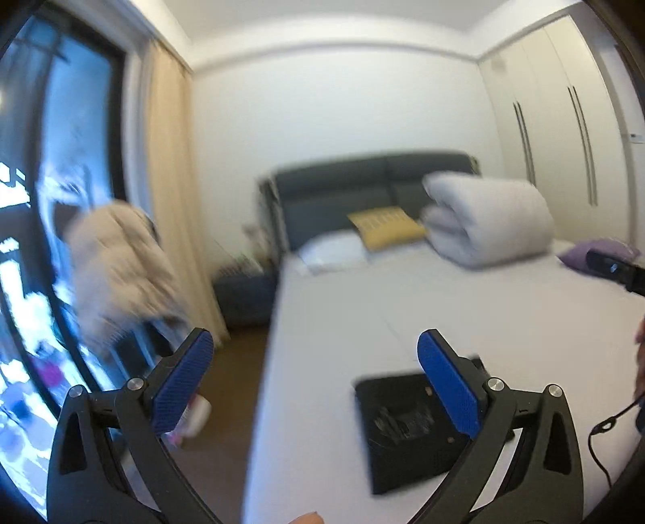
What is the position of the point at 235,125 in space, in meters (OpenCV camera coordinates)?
(-0.645, -1.112, 1.759)

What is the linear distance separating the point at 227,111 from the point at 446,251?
1.94 metres

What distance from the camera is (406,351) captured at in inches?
26.73

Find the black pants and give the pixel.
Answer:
(407, 423)

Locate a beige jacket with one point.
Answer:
[117,262]

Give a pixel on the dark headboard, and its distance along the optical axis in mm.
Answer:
(343, 194), 1817 mm

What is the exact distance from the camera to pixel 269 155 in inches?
73.02

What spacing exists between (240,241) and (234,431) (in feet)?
4.74

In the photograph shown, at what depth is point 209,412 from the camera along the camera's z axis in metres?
1.14

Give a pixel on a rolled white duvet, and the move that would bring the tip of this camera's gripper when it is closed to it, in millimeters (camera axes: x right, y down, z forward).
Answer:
(488, 222), offset (742, -202, 740)

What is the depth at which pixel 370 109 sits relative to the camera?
180.4 centimetres

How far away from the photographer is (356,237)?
1684 millimetres

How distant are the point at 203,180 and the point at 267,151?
0.58m

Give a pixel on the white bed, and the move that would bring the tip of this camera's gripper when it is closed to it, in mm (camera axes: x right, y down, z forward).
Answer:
(403, 302), offset (376, 140, 866)

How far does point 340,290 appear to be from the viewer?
1.29 m

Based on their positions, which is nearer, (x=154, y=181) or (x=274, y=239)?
(x=154, y=181)

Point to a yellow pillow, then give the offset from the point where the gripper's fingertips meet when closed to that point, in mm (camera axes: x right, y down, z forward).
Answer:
(383, 228), offset (436, -244, 1400)

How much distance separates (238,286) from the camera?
1754 millimetres

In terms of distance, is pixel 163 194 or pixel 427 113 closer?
pixel 163 194

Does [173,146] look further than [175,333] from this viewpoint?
Yes

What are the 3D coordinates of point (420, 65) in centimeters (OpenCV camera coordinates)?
(102.5, -190.3, 169.9)

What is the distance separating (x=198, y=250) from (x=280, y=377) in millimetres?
1285

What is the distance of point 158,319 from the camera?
0.84m
